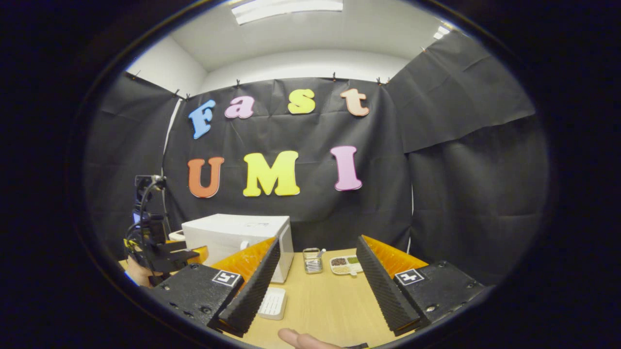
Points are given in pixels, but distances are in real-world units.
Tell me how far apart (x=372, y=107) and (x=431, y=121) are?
1.547 feet

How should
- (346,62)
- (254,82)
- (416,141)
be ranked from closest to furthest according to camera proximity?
(416,141), (254,82), (346,62)

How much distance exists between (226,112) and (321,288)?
1.29 m

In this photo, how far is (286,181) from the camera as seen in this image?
0.92 metres

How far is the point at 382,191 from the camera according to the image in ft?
3.04

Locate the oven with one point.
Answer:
(238,238)

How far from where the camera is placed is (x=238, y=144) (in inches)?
36.69

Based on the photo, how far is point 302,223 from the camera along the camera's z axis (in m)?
0.89

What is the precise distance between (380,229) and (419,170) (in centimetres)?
49.4

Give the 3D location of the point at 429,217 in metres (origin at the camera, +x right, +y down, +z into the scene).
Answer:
(0.704, 0.273, 0.719)

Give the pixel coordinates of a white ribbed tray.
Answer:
[273,303]

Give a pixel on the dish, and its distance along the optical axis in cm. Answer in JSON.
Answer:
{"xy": [346, 264], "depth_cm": 57.2}

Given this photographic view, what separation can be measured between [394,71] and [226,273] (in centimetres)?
243.1

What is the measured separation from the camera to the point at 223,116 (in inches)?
36.97

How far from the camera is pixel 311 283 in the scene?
0.46 m

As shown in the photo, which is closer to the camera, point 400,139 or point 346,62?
point 400,139

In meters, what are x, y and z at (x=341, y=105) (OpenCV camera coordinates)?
(0.206, -0.596, 1.012)

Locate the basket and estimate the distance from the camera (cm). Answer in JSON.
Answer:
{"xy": [313, 261], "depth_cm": 57.9}

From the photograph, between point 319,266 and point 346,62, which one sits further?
point 346,62

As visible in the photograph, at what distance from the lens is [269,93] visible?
1.01m

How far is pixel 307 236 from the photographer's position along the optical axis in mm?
876
